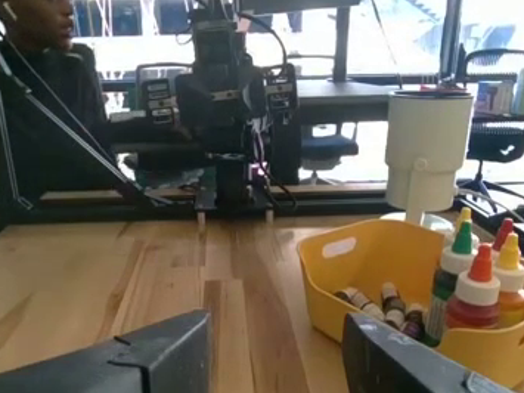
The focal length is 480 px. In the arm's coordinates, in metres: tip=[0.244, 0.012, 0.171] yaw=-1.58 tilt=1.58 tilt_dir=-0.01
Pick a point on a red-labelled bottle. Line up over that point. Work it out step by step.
Red-labelled bottle: pixel (473, 312)
Where the gripper would land: below the picture
Offset right in the picture ~ 0.147 m
Offset up in the picture ~ 0.194 m
Picture right, in the arm's axes = (cos(yaw), sin(yaw)) = (cos(-1.58), sin(-1.58)) = (-0.009, -1.000)
Picture up, in the arm's axes = (-sin(yaw), cos(yaw)) = (1.000, -0.009)
Move = offset right * picture right + offset up * picture up = 0.147 * (-0.009, -1.000) + 0.194 * (1.000, -0.009) = (0.193, -0.149) m
Target = tip + move = (0.244, 0.012) + (0.193, -0.149) = (0.437, -0.137) m
Length of the move = sqrt(0.193**2 + (-0.149)**2) = 0.244 m
Lined up before the move (within 0.02 m)? 0.244 >= 0.02, so no
